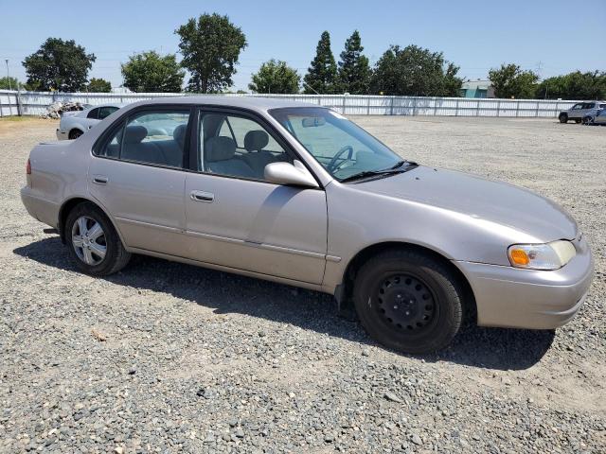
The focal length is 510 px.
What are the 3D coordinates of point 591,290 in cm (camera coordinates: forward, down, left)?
(448, 57, -255)

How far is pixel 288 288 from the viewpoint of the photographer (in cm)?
451

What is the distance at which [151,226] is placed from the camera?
4230 mm

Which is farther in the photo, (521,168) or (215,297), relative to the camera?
(521,168)

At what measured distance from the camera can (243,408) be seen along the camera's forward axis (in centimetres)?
283

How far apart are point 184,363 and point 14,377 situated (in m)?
1.01

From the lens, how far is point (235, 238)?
384 centimetres

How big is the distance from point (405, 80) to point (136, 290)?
72120 mm

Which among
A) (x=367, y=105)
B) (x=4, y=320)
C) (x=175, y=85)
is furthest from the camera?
(x=175, y=85)

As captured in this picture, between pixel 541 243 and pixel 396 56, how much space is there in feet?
245

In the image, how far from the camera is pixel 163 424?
8.75 ft

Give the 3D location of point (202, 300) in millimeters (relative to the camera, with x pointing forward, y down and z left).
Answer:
(4262, 618, 849)

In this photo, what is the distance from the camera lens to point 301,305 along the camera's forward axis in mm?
4176

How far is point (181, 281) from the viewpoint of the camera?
4.67m

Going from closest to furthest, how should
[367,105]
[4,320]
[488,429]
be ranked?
[488,429], [4,320], [367,105]

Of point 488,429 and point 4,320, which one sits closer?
point 488,429

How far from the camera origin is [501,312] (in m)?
3.14

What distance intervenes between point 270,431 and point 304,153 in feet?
6.30

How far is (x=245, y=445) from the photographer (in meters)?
2.54

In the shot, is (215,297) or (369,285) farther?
(215,297)

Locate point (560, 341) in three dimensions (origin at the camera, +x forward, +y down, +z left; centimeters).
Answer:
(364, 83, -185)

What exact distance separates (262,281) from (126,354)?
1.55 metres

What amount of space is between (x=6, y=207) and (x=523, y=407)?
7.43 metres
